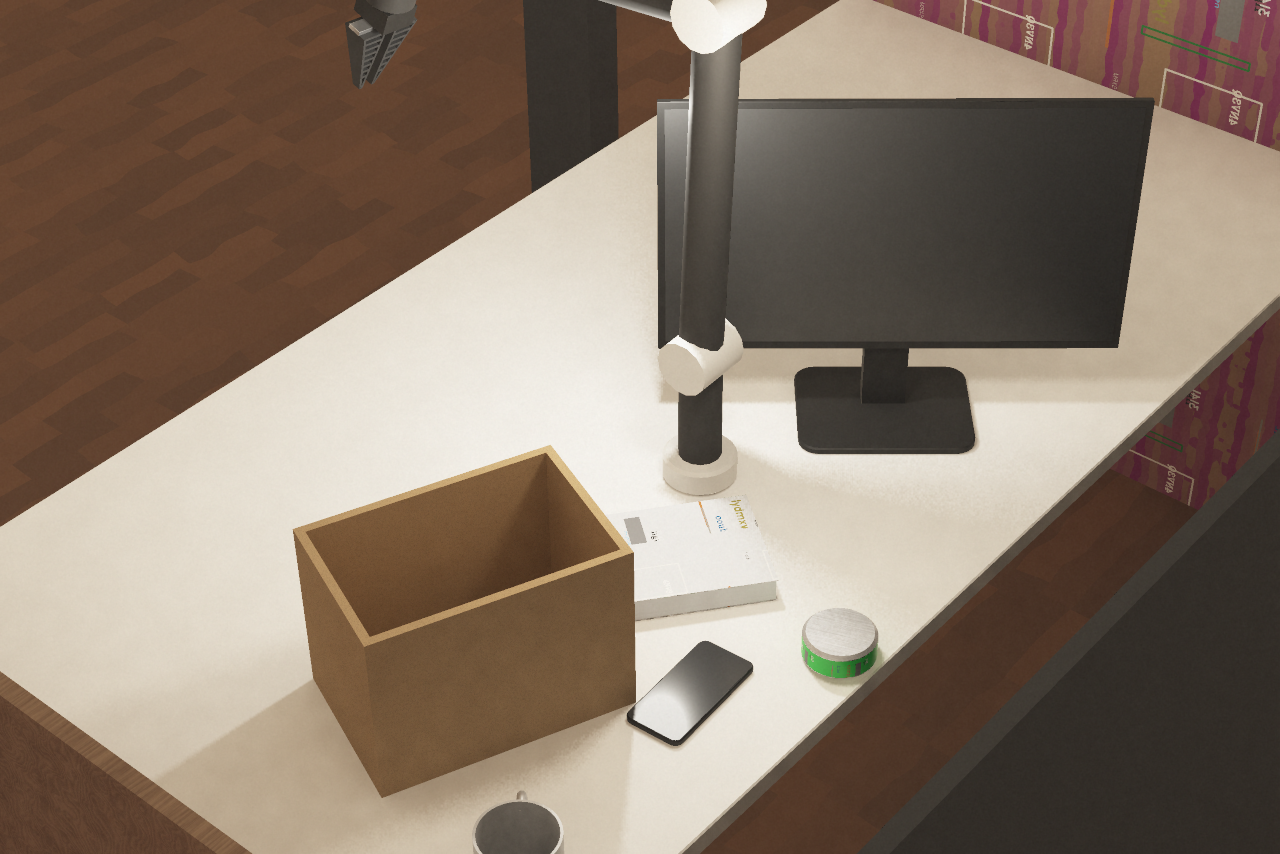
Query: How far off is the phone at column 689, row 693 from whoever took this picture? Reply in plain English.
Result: 2.52 meters or so.
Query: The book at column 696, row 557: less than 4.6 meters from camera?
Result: Yes.
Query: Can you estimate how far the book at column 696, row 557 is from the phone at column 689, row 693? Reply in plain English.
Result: Estimated: 0.20 meters.
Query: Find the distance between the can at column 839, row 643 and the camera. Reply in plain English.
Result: Maybe 2.54 meters.
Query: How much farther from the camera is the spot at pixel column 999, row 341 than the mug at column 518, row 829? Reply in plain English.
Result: About 0.52 meters.
